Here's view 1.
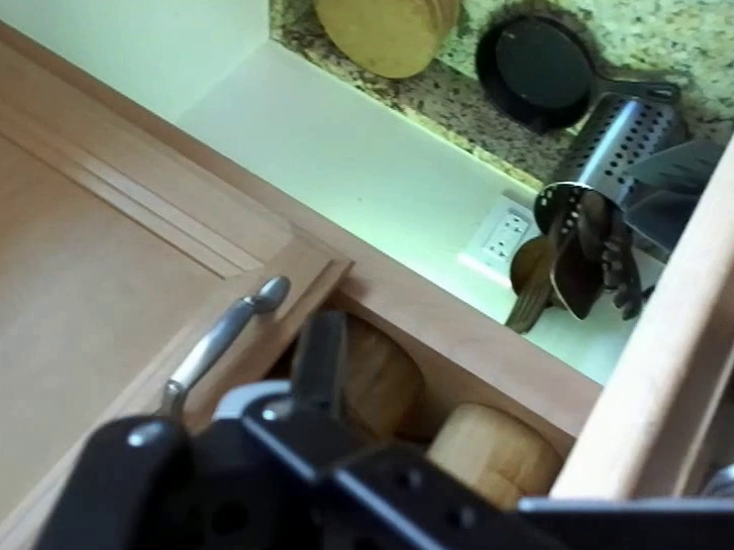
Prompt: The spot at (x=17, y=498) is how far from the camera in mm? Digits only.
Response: 417

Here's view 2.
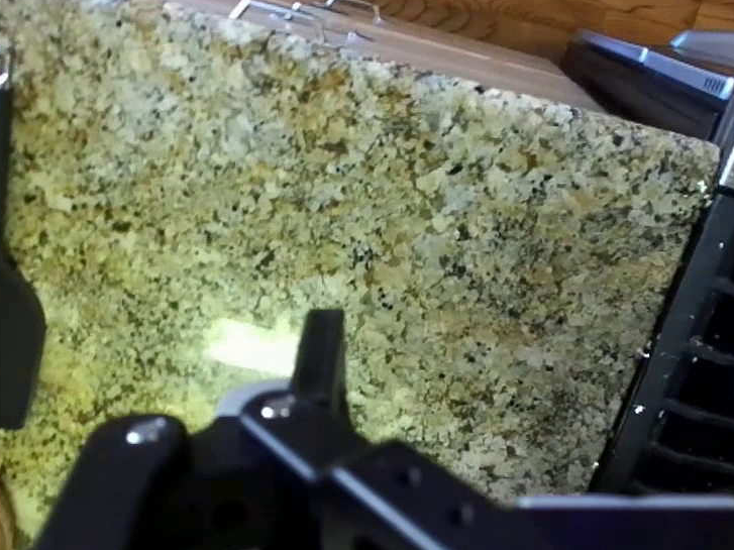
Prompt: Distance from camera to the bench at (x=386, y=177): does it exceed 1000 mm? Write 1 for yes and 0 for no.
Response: 0

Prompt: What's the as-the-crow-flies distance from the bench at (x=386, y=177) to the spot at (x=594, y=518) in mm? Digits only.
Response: 534

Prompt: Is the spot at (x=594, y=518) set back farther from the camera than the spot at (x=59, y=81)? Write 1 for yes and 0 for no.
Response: 0

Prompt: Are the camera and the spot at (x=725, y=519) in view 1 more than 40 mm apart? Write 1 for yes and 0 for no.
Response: 1

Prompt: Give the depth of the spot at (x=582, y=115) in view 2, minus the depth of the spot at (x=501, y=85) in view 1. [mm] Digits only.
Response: -421

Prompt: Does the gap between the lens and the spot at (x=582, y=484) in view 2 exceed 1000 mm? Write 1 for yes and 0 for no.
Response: 0

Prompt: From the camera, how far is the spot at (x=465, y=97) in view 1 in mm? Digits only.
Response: 1052

